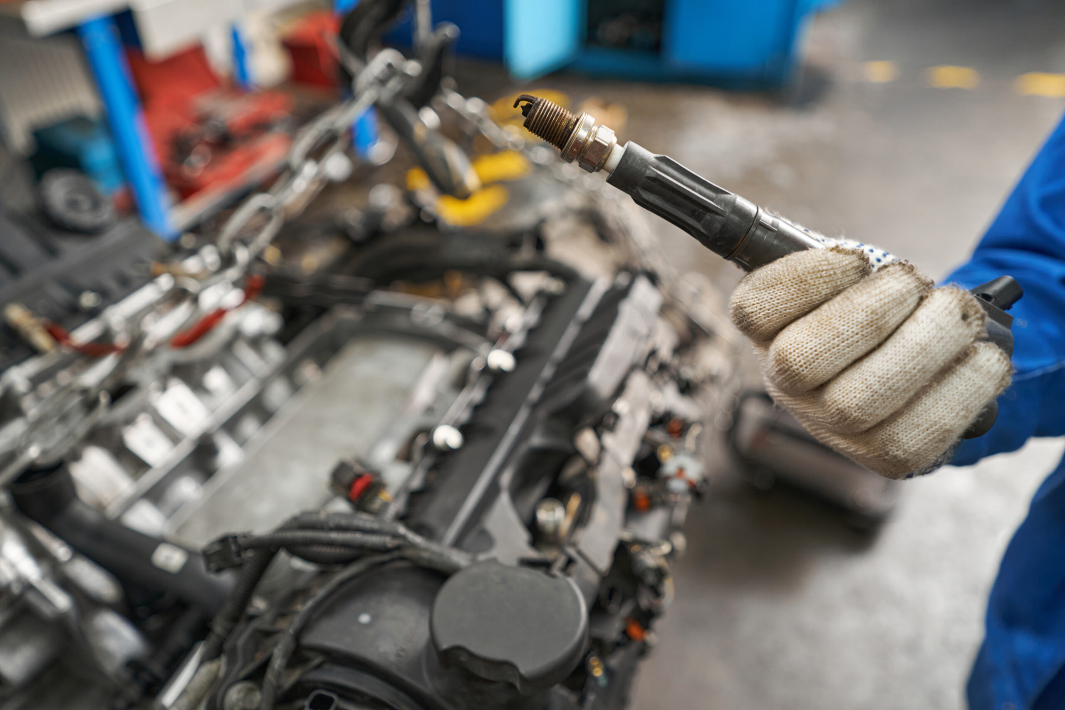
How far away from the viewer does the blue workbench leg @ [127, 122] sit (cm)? Around 149.5cm
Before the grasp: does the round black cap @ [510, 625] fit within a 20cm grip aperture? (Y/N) Y
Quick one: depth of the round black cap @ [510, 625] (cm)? Around 44.8cm
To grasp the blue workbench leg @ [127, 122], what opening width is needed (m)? Around 0.060m
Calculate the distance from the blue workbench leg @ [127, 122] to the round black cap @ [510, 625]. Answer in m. Around 1.433m
